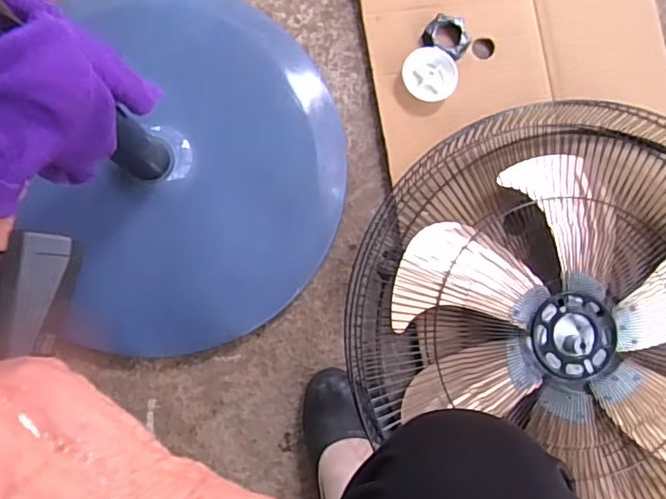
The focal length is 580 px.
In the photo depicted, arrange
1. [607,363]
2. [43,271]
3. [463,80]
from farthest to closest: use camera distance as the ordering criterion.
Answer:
[463,80] > [607,363] > [43,271]

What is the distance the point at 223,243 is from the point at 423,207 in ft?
0.764

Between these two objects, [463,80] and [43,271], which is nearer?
[43,271]

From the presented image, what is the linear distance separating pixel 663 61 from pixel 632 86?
48 millimetres

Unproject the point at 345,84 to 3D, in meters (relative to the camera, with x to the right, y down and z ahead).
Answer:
(0.016, -0.200, 0.699)

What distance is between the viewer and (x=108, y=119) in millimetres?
403

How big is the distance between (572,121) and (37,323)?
555mm

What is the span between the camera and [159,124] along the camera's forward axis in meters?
0.661

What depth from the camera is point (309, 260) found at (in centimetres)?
67.3

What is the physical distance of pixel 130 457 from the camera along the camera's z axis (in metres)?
0.177

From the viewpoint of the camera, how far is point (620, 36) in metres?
0.688

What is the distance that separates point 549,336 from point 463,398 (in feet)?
0.380

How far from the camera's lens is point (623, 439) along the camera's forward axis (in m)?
0.624

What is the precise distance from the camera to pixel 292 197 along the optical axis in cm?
67.5

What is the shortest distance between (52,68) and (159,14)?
0.381 metres

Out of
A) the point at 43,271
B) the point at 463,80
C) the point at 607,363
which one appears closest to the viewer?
the point at 43,271

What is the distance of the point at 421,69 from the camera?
26.51 inches

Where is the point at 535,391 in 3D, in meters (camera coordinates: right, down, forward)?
(0.223, 0.156, 0.625)

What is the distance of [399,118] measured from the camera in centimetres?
68.4

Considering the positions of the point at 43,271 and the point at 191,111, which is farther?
the point at 191,111

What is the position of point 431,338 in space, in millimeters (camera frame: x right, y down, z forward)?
(109, 98, 633)

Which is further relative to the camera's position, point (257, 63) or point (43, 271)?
point (257, 63)

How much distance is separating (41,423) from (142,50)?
22.58 inches
